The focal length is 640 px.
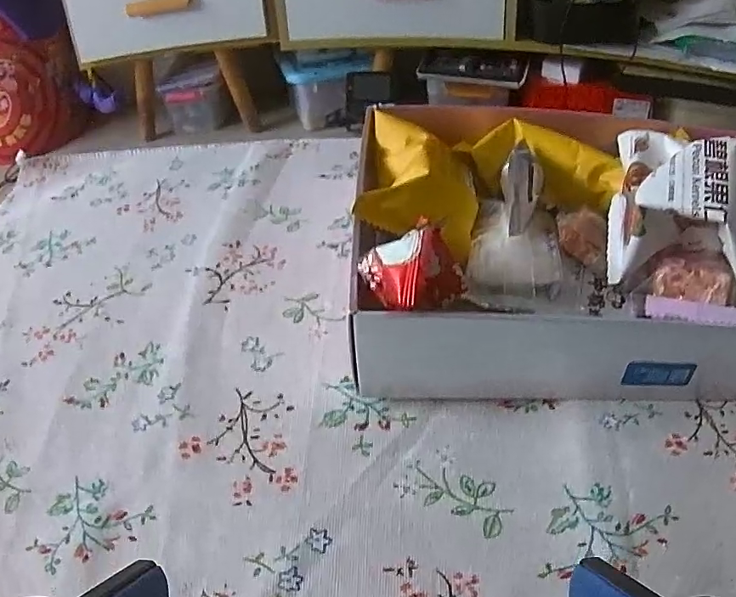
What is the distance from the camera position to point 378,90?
39.98 inches

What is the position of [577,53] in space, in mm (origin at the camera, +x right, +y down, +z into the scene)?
(352, -433, 997)

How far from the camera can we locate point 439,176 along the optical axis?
299 mm

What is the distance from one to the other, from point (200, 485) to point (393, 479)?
0.252 ft

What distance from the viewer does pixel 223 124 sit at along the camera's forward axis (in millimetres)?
1216

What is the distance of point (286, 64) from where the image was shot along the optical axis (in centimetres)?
113.1

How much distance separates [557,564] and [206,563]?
12.8 centimetres

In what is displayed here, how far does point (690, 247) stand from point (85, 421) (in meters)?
0.282

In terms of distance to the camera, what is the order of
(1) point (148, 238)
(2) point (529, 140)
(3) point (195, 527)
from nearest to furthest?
(3) point (195, 527) → (2) point (529, 140) → (1) point (148, 238)

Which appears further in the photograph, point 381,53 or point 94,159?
point 381,53

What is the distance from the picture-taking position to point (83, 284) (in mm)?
348

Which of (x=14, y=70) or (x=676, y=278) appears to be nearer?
(x=676, y=278)

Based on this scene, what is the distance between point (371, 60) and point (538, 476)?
99.8 centimetres

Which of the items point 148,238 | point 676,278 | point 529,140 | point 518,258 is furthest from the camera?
point 148,238

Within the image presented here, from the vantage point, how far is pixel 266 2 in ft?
3.257

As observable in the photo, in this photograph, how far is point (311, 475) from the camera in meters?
0.240

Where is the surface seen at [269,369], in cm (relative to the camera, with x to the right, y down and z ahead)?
(-4.5, 3.2, 28.6)

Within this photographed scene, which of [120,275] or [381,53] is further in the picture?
[381,53]

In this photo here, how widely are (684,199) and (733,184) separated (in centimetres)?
2.3

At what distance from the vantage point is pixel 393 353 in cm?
24.3

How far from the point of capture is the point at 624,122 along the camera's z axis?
0.374 meters

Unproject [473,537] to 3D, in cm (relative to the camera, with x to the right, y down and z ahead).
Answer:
(3.9, 8.5, 21.5)

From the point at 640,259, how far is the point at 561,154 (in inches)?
3.48
